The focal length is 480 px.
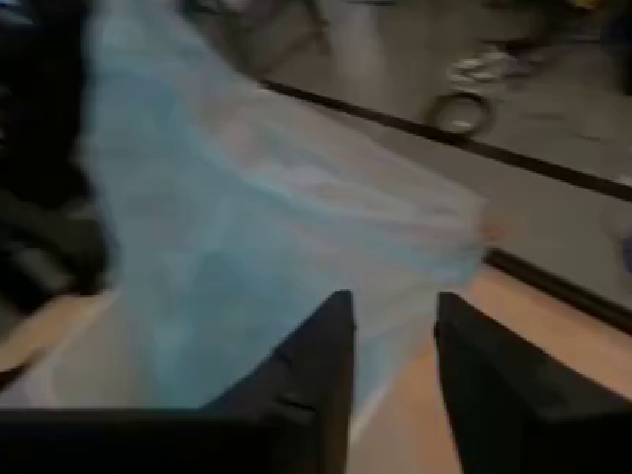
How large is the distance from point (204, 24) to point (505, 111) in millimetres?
1981

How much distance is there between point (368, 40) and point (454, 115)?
3.254 feet

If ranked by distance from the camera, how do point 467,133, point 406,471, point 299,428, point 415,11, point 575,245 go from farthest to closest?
point 415,11 → point 467,133 → point 575,245 → point 406,471 → point 299,428

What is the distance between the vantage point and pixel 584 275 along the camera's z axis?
1.40 metres

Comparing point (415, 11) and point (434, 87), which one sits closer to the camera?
point (434, 87)

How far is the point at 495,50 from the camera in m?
2.28

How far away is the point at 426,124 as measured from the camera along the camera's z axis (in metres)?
2.09

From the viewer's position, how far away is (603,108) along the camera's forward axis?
1.84 metres

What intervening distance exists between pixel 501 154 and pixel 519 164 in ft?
0.30

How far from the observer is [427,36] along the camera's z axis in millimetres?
2601

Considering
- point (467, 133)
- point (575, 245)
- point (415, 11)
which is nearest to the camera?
point (575, 245)

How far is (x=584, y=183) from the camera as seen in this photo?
1.63m

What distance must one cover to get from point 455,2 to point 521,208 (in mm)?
1695

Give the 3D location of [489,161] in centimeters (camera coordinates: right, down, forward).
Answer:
(68.1, -29.5, 184.2)

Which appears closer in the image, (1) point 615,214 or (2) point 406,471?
(2) point 406,471

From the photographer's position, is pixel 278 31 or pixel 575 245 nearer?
pixel 575 245

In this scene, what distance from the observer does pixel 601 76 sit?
1966 mm

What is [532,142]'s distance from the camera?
6.032 feet

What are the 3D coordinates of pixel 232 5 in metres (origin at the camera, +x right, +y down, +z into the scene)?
(-0.453, -1.267, 2.629)

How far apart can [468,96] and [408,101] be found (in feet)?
0.93

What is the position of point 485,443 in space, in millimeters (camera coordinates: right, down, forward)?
(26, 32, 73)

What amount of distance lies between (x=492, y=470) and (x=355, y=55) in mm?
2872

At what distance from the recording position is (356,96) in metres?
2.43
